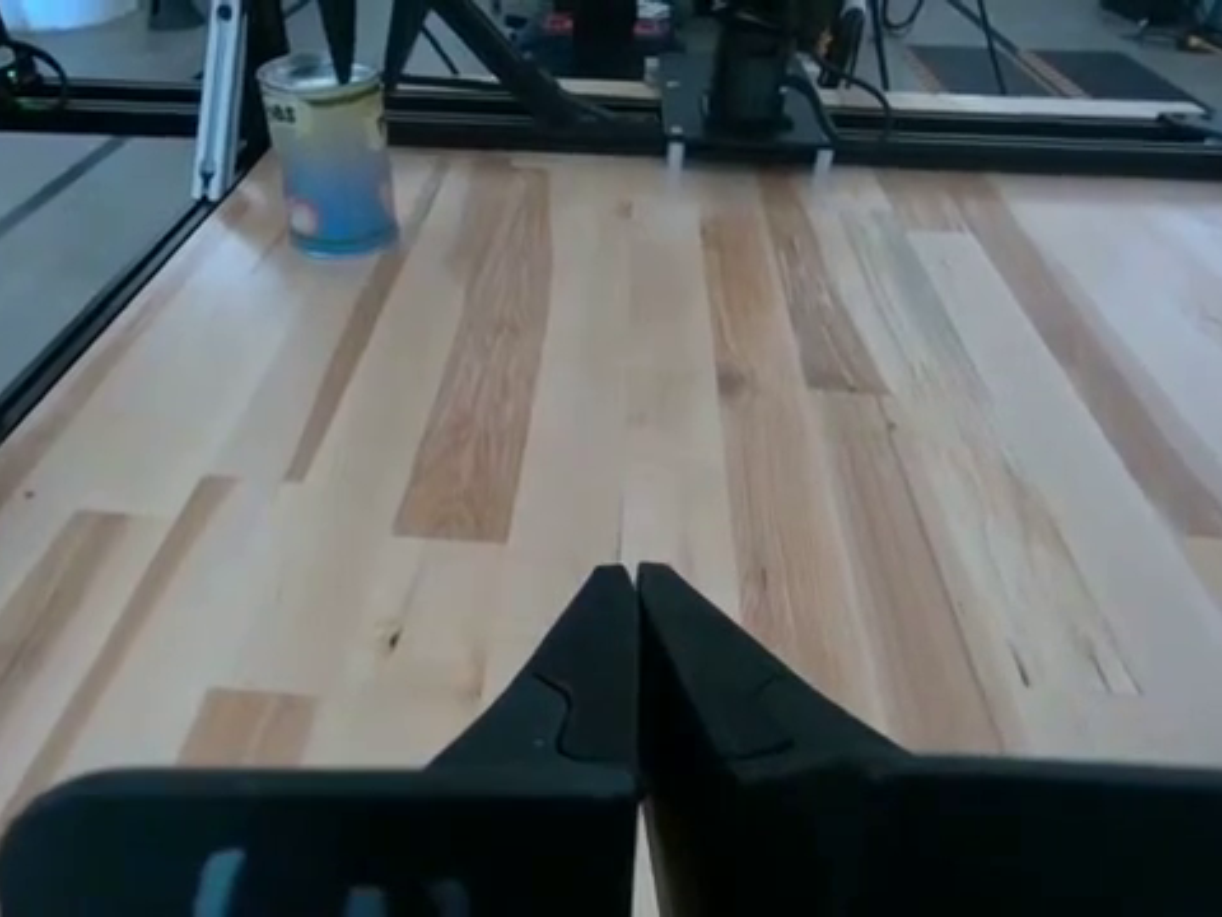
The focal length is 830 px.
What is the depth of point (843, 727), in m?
0.065
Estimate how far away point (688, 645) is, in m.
0.080
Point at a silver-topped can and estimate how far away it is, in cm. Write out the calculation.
Location: (324, 115)
Edge pixels: (312, 52), (355, 254)
Size in pixels = sqrt((355 - 312)**2 + (254 - 52)**2) = 207 px
True size ~ 11.0 cm
Distance from the camera = focal length * true size / size in pixels = 830 * 11.0 / 207 = 44.1 cm
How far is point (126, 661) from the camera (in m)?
0.275
